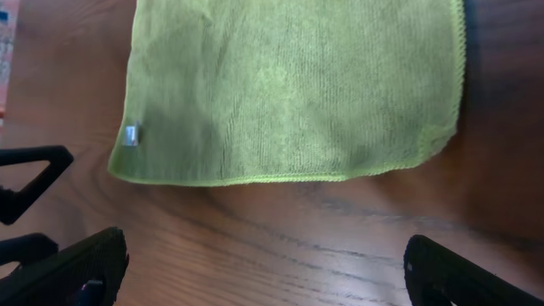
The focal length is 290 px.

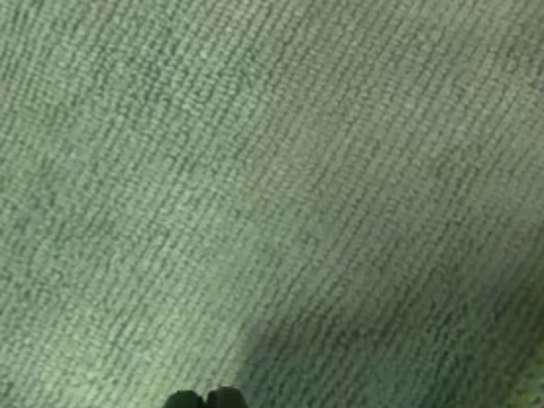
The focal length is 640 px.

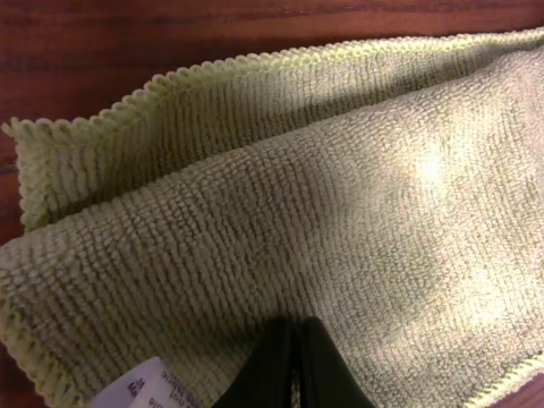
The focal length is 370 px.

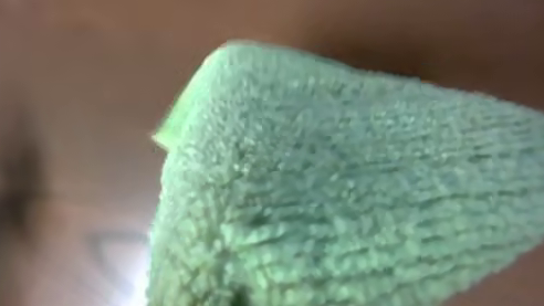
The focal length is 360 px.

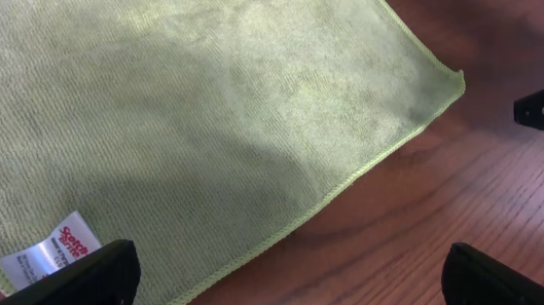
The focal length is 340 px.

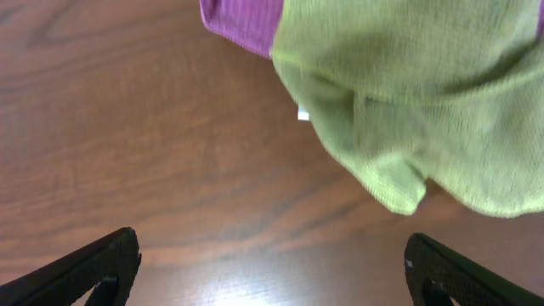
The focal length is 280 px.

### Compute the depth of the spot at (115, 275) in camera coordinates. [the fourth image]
Approx. 34.4 cm

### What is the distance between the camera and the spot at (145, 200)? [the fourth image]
Approx. 34.6 cm

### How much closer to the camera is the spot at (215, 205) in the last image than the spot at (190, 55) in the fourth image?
12.4 cm

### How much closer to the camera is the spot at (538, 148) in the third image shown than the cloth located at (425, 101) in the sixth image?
3.4 cm

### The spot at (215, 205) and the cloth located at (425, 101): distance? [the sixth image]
Approx. 16.8 cm

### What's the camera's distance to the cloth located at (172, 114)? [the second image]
Approx. 11.1 cm

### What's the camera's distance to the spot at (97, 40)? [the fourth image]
Approx. 36.9 cm

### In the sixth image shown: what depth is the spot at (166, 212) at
Approx. 23.6 cm

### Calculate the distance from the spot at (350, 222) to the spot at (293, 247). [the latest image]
Approx. 4.8 cm

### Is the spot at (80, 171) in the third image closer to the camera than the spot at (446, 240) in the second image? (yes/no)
Yes

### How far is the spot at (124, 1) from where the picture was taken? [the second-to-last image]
Approx. 21.0 cm

